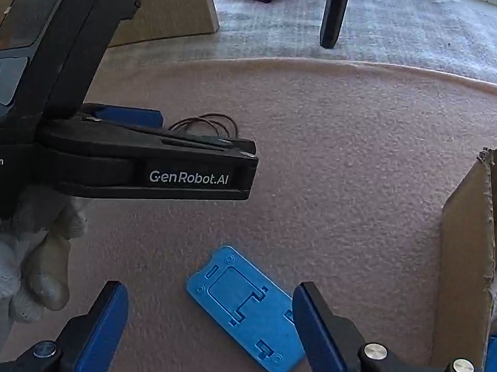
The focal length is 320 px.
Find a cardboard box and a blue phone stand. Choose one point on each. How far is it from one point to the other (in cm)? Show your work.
Cardboard box: at (466, 249), depth ≈ 11.0 cm
Blue phone stand: at (243, 311), depth ≈ 16.3 cm
Difference in the image plane ≈ 10.6 cm
Depth difference = 16.3 - 11.0 = 5.3 cm
Distance = √(difference in the image plane² + depth difference²) = √(10.6² + 5.3²) = 11.9 cm
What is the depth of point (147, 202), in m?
0.22
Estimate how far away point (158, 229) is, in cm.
20.7
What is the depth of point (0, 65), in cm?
9.5
